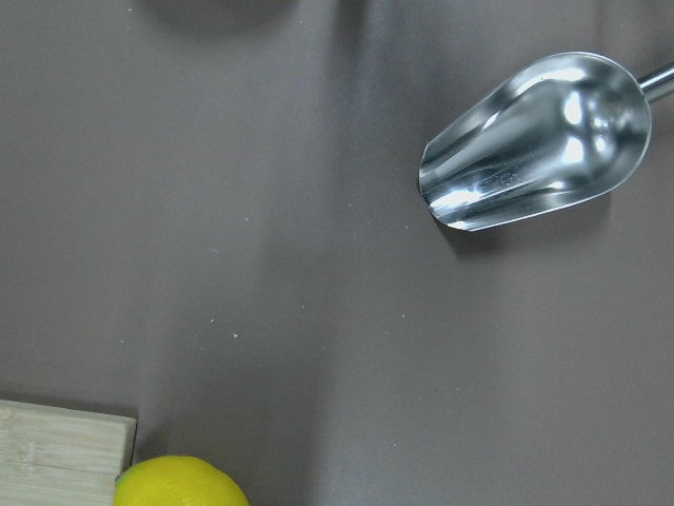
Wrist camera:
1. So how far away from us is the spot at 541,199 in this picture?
The camera is 13.1 in from the spot at 541,199.
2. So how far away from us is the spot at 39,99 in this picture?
The camera is 14.6 in from the spot at 39,99.
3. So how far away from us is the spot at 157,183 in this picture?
The camera is 14.2 in from the spot at 157,183.
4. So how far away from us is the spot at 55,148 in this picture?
The camera is 14.4 in from the spot at 55,148.
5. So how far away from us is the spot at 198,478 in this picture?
The camera is 11.5 in from the spot at 198,478.
